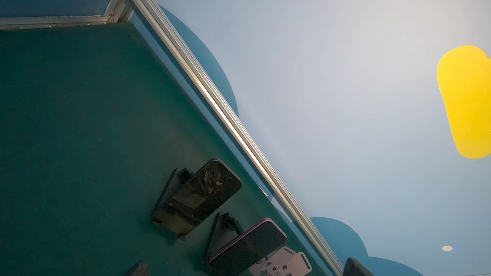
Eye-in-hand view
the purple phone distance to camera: 355 mm
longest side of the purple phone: 144 mm
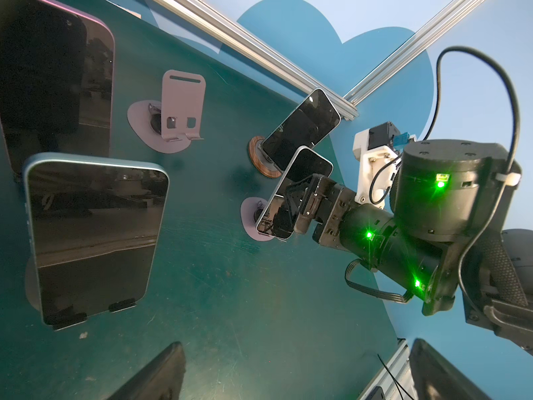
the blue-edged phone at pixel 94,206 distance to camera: 143 mm
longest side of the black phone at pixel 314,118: 141 mm
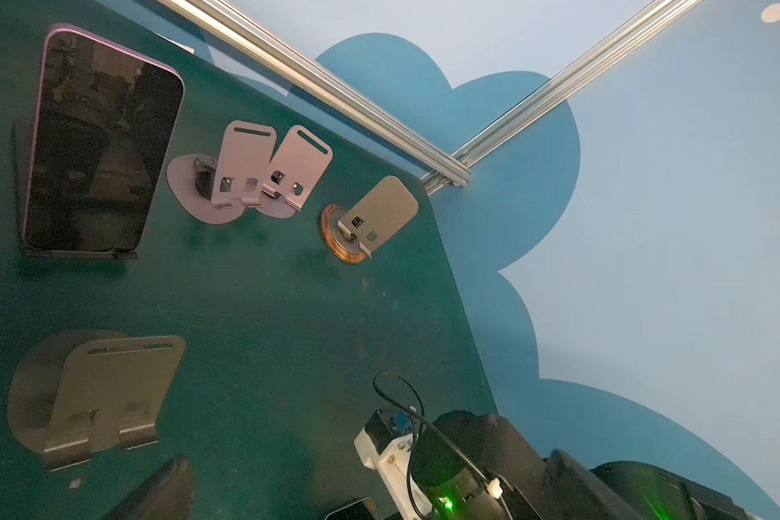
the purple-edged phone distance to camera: 209 mm
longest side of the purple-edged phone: 144 mm
